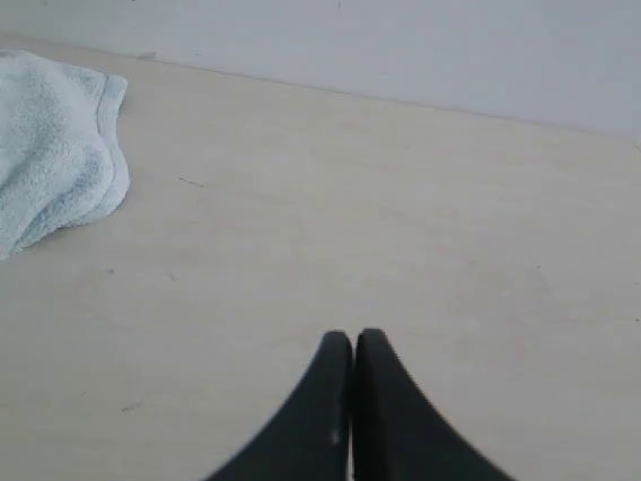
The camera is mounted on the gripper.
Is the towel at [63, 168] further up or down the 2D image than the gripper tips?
Up
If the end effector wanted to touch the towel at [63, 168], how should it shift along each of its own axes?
22.0 cm to the left, 4.0 cm down and 31.5 cm forward
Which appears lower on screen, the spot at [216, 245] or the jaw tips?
The jaw tips
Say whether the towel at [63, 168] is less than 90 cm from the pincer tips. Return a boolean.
True
